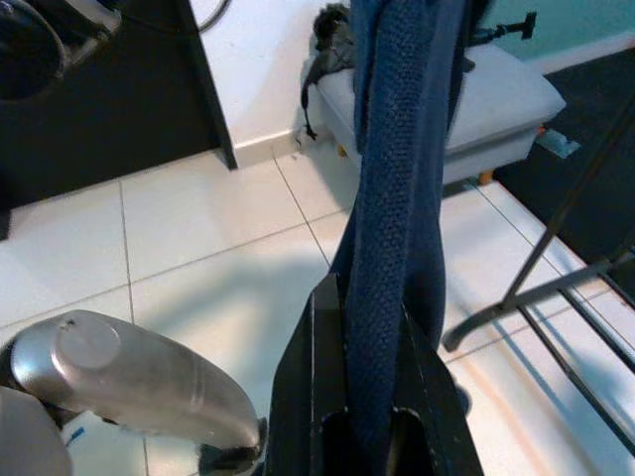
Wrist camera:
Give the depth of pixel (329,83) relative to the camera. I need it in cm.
111.3 centimeters.
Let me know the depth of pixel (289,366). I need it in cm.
6.8 centimeters.
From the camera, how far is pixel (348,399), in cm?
6.4 centimeters.
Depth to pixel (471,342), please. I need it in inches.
37.9 inches.
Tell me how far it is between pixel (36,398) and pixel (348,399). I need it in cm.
34.8 centimeters.
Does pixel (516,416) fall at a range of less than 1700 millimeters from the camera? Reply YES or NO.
YES.
